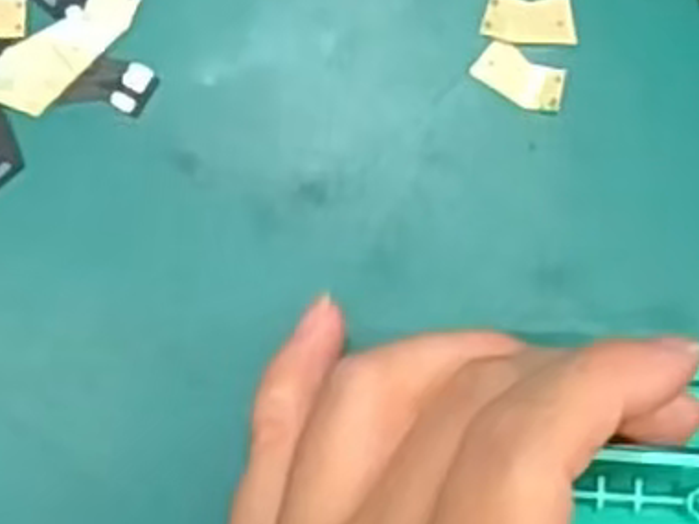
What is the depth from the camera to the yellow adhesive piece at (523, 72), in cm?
28.6
